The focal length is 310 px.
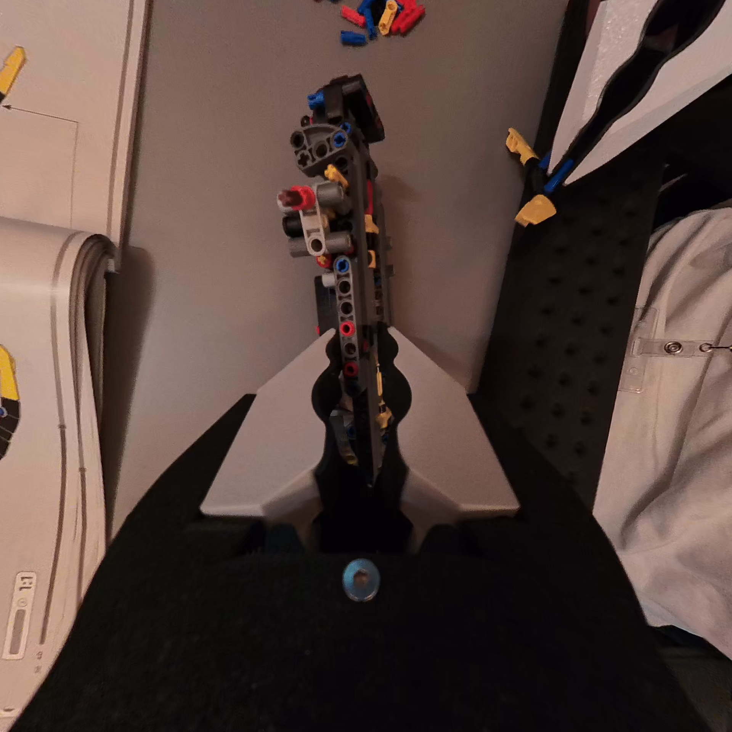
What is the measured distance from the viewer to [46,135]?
166 millimetres

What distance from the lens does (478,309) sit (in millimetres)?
219

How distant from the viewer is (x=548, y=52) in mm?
228

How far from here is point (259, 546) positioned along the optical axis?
6.1 centimetres

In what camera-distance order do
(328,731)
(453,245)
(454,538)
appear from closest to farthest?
(328,731)
(454,538)
(453,245)

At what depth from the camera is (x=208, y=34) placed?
185 mm

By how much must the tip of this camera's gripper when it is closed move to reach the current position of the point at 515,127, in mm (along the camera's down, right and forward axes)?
(-159, 109, 71)

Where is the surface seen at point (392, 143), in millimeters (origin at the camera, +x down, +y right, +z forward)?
(-149, 18, 206)

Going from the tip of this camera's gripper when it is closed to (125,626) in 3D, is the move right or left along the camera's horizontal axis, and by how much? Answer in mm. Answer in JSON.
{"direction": "left", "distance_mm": 37}

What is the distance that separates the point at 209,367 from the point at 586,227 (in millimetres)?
265

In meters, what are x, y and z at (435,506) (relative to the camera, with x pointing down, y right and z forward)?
(0.030, 0.015, 0.066)

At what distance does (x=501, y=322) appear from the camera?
212 millimetres

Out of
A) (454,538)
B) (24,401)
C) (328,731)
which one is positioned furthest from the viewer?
(24,401)

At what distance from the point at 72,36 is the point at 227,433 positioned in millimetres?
252

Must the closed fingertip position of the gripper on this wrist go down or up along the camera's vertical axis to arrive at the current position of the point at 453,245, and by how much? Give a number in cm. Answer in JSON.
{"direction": "up", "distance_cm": 7.0}

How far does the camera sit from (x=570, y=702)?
0.126ft

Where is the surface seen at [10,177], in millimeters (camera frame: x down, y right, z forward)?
(-100, -189, 163)

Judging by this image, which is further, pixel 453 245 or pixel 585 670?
pixel 453 245

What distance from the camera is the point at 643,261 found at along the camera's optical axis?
0.721ft

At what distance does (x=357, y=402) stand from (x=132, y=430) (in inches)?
5.58

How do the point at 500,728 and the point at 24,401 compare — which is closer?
the point at 500,728

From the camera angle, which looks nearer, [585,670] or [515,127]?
[585,670]

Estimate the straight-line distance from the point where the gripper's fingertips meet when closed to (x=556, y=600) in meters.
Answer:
0.120

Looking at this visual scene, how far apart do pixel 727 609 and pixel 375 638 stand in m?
0.321

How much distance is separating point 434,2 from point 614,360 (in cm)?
27.8

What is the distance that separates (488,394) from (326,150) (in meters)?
0.166

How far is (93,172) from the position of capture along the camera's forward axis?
0.559 feet
